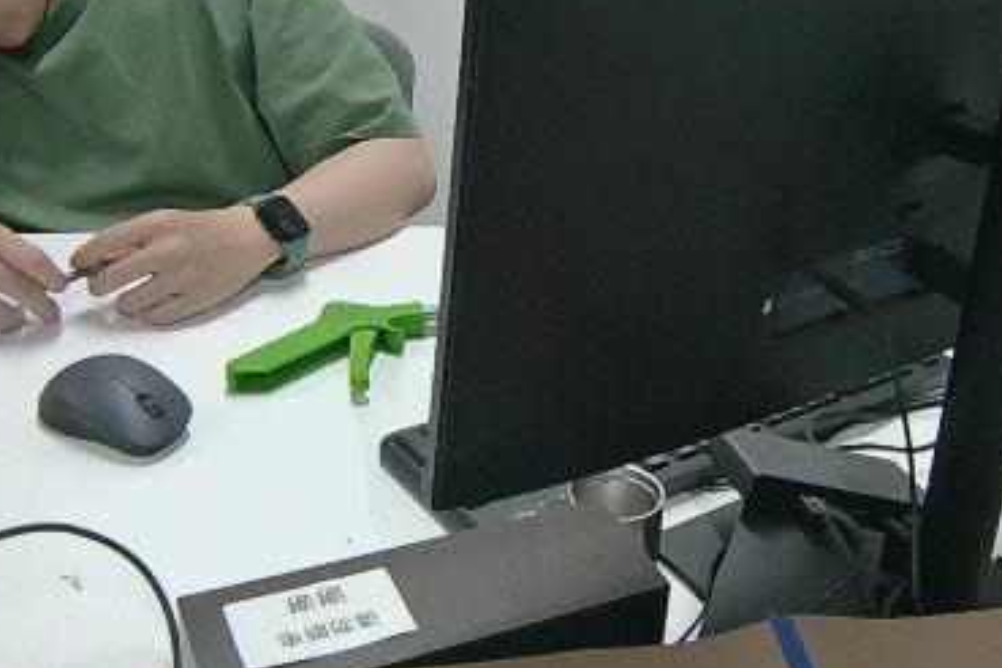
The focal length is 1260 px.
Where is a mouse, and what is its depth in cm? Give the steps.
Pixel: (109, 400)
Endpoints: (48, 380), (185, 424)
Apparent size = sqrt((185 - 48)^2 + (424 - 380)^2) = 144 px
Physical size: about 9.6 cm
Depth = focal length * physical size / apparent size = 1260 * 9.6 / 144 = 84.0 cm
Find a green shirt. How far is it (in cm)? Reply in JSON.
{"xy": [194, 69], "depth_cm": 117.7}
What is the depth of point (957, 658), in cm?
54.4
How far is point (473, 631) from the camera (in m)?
0.589
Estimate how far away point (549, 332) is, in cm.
54.4
